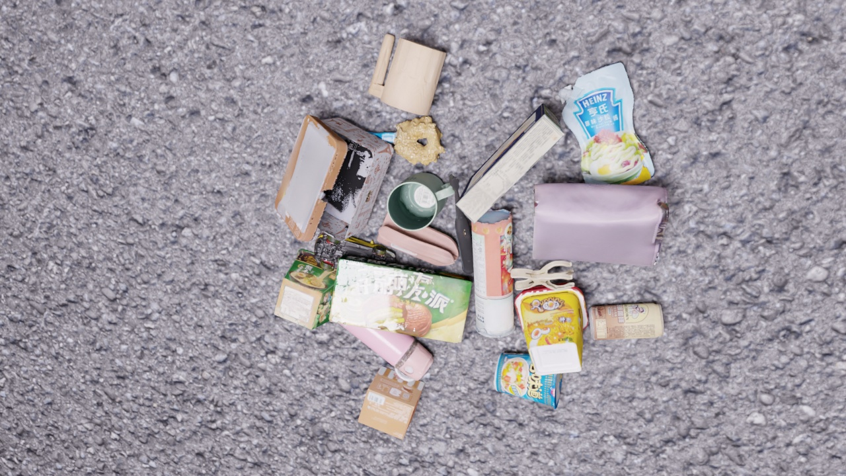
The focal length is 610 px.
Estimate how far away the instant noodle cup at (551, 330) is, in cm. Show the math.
Edges: (544, 286), (544, 375)
Physical size ≈ 14.8 cm
Apparent size = 375 − 286 = 89 px
Depth = focal length × physical size / apparent size = 610 × 14.8 / 89 = 101.4 cm
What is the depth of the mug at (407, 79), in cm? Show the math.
Edges: (416, 42), (396, 108)
Physical size ≈ 11.2 cm
Apparent size = √((416 − 396)² + (108 − 42)²) = 69 px
Depth = focal length × physical size / apparent size = 610 × 11.2 / 69 = 99.0 cm
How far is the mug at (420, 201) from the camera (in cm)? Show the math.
Edges: (436, 175), (396, 225)
Physical size ≈ 10.8 cm
Apparent size = √((436 − 396)² + (225 − 175)²) = 64 px
Depth = focal length × physical size / apparent size = 610 × 10.8 / 64 = 102.9 cm
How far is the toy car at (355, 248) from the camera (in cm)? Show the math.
Edges: (314, 247), (395, 259)
Physical size ≈ 15.1 cm
Apparent size = √((395 − 314)² + (259 − 247)²) = 82 px
Depth = focal length × physical size / apparent size = 610 × 15.1 / 82 = 112.3 cm
